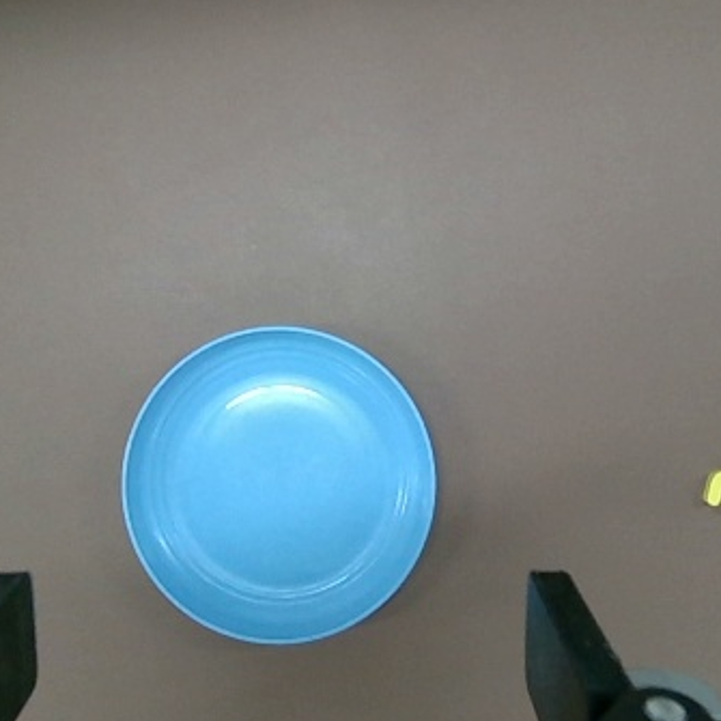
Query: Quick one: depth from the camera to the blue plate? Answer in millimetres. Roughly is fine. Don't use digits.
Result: five hundred forty-two millimetres
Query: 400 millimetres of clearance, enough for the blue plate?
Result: yes
